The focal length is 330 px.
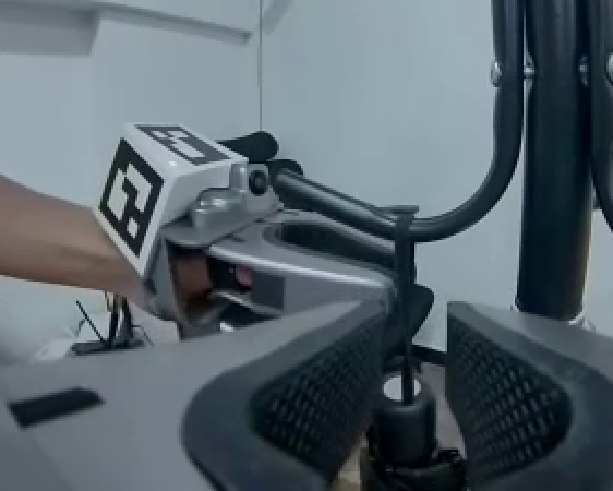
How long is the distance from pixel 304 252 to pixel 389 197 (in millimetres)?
1128

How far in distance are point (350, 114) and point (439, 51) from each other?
0.438 m

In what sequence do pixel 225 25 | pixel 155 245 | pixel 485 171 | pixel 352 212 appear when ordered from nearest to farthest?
pixel 352 212
pixel 155 245
pixel 485 171
pixel 225 25

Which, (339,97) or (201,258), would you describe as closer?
(201,258)

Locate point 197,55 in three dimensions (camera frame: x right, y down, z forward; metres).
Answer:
(-0.485, -0.723, 1.230)

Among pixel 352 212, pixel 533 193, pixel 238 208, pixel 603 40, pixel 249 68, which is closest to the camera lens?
pixel 603 40

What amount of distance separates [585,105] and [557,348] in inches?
3.52

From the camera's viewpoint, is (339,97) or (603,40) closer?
(603,40)

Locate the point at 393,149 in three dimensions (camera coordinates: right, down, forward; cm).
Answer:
(31.6, -35.3, 117.2)

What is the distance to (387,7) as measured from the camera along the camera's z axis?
38.99 inches

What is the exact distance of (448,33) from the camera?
34.97 inches

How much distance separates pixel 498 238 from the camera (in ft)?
3.435

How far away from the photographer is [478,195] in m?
0.129

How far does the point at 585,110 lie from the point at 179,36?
144.5 centimetres

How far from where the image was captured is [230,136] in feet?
4.719

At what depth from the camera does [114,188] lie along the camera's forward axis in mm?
210

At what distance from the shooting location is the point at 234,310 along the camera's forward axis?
0.225 metres

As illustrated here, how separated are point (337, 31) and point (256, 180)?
4.022 ft

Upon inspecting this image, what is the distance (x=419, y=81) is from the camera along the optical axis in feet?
3.330

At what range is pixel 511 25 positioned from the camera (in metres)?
0.091

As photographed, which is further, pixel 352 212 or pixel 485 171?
pixel 485 171

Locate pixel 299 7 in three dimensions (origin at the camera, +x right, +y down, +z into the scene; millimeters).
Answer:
(-91, -1004, 1220)
